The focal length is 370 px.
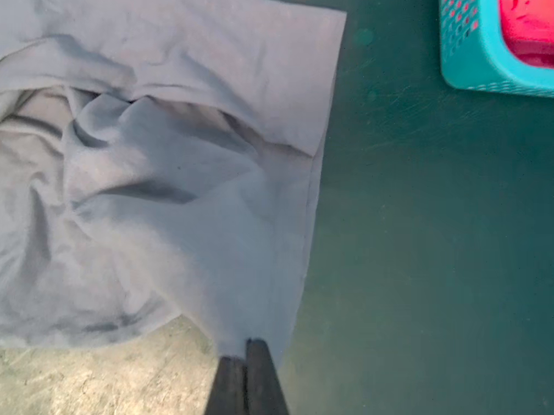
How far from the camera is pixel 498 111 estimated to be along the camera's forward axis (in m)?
0.352

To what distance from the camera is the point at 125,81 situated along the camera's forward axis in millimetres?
277

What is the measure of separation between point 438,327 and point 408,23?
252mm

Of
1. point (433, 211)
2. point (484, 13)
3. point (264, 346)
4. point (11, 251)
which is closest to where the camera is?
point (264, 346)

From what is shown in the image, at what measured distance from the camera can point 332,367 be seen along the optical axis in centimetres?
31.9

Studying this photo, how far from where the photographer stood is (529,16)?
0.338 m

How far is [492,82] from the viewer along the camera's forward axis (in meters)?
0.287

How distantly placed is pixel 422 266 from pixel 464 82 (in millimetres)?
150

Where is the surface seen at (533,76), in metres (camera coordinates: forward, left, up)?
(0.242, -0.159, 0.079)

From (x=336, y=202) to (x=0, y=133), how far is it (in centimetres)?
28.1

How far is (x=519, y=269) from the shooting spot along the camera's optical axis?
0.349 meters

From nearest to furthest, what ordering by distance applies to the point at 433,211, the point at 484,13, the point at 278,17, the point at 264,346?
1. the point at 264,346
2. the point at 484,13
3. the point at 278,17
4. the point at 433,211

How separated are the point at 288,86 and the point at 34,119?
20.8cm

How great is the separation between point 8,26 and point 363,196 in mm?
319

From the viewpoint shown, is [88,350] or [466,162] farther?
[466,162]

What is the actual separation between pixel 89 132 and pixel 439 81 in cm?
30.4

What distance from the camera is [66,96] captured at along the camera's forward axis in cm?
26.6

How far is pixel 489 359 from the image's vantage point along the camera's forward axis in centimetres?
34.1

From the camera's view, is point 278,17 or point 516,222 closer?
point 278,17

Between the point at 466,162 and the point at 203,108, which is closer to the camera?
the point at 203,108

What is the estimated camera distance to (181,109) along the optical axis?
11.21 inches

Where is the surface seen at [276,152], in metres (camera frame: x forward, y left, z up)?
(0.305, 0.001, 0.045)

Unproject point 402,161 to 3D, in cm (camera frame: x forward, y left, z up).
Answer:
(33.6, -10.8, 4.0)
